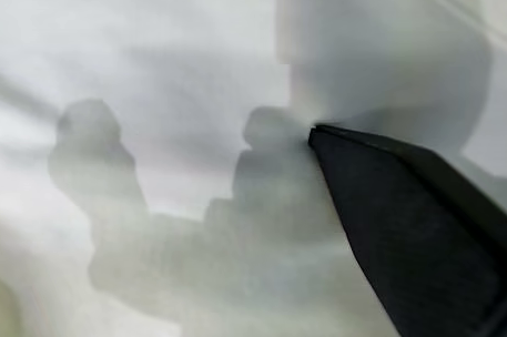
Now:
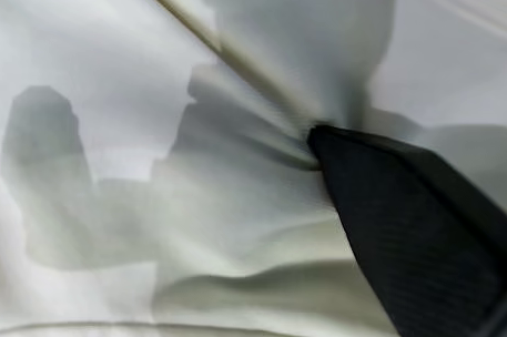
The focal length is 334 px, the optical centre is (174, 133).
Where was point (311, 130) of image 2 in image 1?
on the gripper
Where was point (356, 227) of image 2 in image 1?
on the gripper
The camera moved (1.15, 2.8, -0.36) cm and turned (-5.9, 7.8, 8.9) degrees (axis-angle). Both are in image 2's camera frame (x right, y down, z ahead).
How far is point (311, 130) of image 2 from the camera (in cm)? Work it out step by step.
In image 1: it moves with the camera, so can't triangulate
Estimated depth ≈ 8.9 cm
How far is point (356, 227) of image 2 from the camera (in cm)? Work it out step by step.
In image 1: it moves with the camera, so can't triangulate
Estimated depth ≈ 7.5 cm
